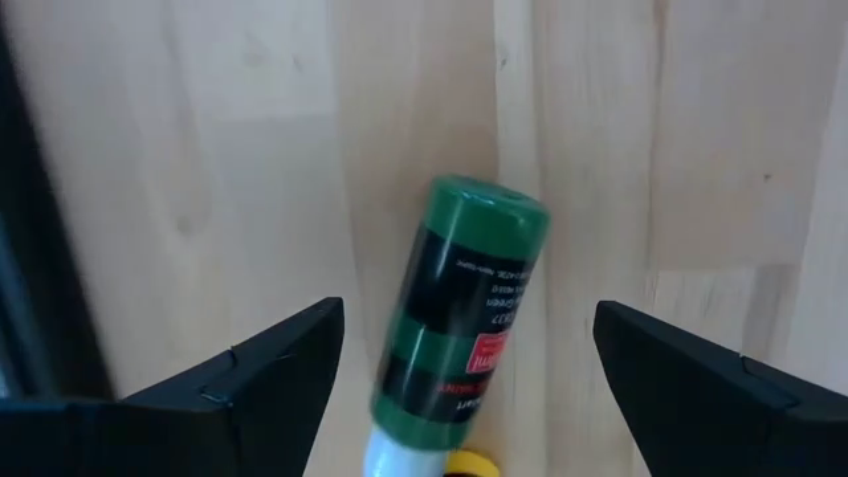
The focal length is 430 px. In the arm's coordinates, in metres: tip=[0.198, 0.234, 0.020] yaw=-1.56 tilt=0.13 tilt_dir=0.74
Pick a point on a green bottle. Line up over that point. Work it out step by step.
Green bottle: at (461, 325)
Going straight down, the gripper lands at: (467, 316)
Gap right in the picture ≈ -0.002 m
Gap up in the picture ≈ -0.003 m
Picture right, in the arm's axes = (cos(yaw), sin(yaw)) = (cos(-1.56), sin(-1.56)) = (0.011, -1.000)
Picture up, in the arm's axes = (-sin(yaw), cos(yaw)) = (1.000, 0.011)
Move = gap right · picture right + gap up · picture up = -0.002 · (0.011, -1.000) + (-0.003) · (1.000, 0.011) = (-0.003, 0.002) m
New position = tip + move = (0.198, 0.234) + (-0.003, 0.002) = (0.195, 0.236) m
Length of the move = √((-0.003)² + 0.002²) = 0.004 m
Lined up already (within 0.02 m)? 0.004 < 0.02, so yes
